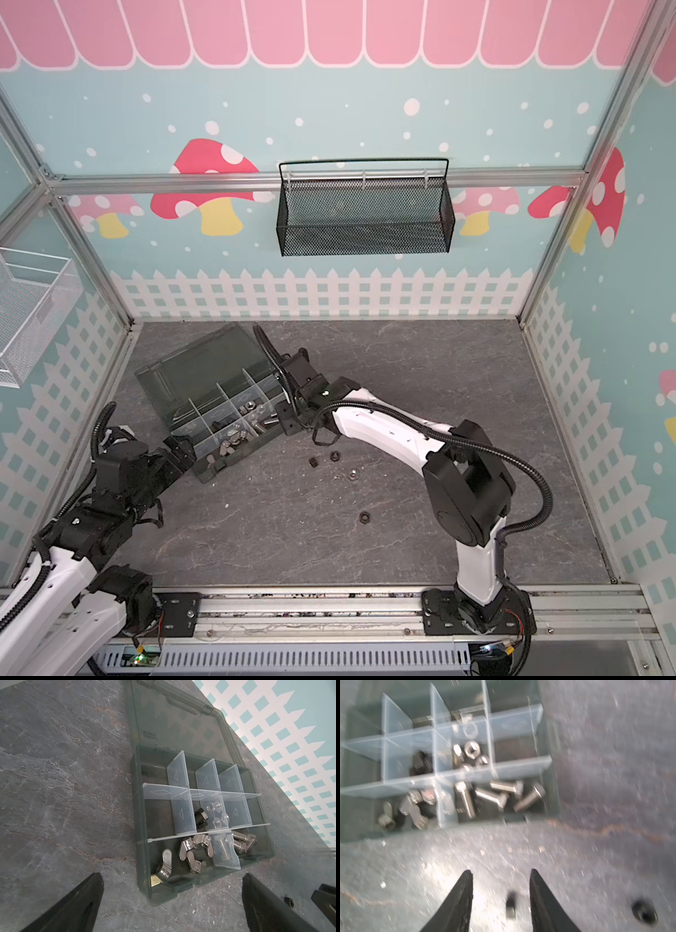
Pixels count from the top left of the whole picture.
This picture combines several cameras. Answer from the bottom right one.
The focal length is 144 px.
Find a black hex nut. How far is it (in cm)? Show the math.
Position in the image: (644, 913)
Edge pixels: (636, 919), (652, 905)
Size in the image = sqrt((652 - 636)**2 + (919 - 905)**2) = 21 px
Actual size ~ 2.7 cm
Distance = focal length * actual size / size in the image = 144 * 2.7 / 21 = 18.5 cm
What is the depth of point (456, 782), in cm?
21.2
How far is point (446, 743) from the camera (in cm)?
22.2
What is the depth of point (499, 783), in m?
0.212
